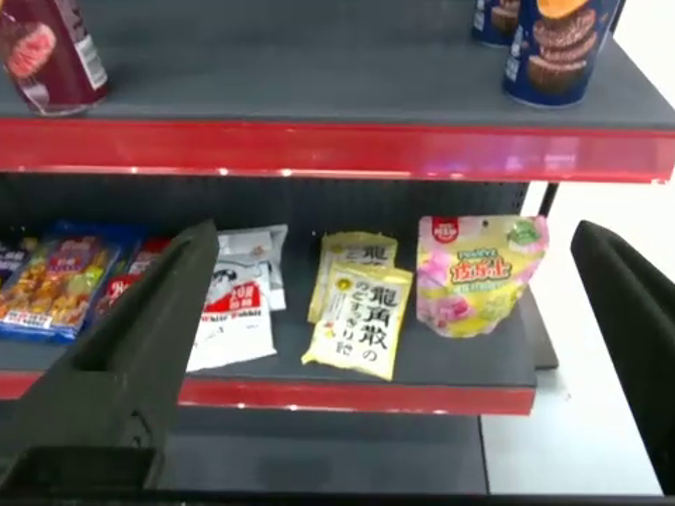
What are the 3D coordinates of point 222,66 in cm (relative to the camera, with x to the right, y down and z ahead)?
(-10.0, -16.4, 41.2)

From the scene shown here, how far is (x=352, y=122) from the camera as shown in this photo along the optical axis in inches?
13.11

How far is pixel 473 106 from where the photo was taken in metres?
0.338

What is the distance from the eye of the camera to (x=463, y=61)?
40.2 cm

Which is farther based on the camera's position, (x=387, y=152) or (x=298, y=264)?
(x=298, y=264)

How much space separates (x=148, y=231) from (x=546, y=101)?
73.2 cm

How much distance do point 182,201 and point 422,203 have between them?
0.416 meters

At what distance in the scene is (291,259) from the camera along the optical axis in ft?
2.640

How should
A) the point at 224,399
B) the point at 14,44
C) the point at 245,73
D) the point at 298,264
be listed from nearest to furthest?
the point at 14,44 → the point at 245,73 → the point at 224,399 → the point at 298,264

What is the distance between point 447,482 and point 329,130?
824 mm

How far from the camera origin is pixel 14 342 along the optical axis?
715 mm

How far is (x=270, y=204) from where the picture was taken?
0.809 metres

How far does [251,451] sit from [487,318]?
0.585m

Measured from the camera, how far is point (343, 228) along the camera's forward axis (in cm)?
83.7

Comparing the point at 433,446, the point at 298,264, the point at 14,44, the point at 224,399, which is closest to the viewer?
the point at 14,44

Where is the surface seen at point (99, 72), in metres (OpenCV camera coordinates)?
(-0.179, -0.137, 0.357)

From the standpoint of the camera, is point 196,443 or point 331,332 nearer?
point 331,332

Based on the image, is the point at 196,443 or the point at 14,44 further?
the point at 196,443

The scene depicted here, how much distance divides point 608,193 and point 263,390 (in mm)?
1462

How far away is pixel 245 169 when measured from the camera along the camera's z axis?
0.351m

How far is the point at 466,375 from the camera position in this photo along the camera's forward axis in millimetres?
645

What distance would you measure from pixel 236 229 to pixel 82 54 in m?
0.479

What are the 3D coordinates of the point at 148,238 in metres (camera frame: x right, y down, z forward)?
(-0.341, -0.027, 0.858)
